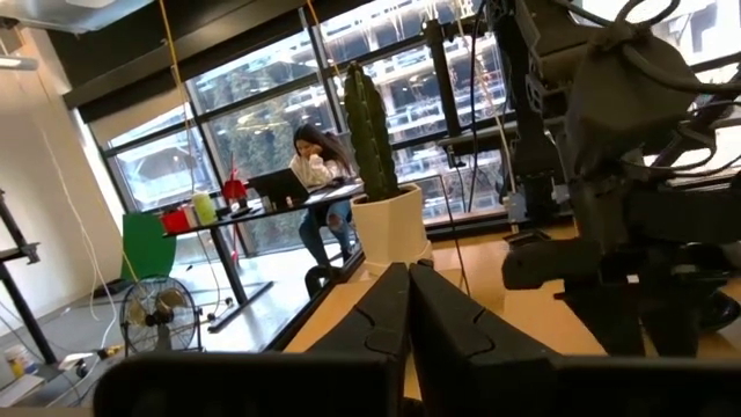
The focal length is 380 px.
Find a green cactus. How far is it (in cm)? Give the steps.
Pixel: (364, 104)
Opposite edges: (351, 134), (385, 128)
Size in pixels = sqrt((385 - 351)^2 + (134 - 128)^2) = 35 px
Real size ≈ 6.0 cm
Depth = focal length * real size / size in pixels = 380 * 6.0 / 35 = 65.1 cm
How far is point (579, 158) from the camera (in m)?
0.286
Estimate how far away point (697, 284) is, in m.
0.266
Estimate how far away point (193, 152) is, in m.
3.752
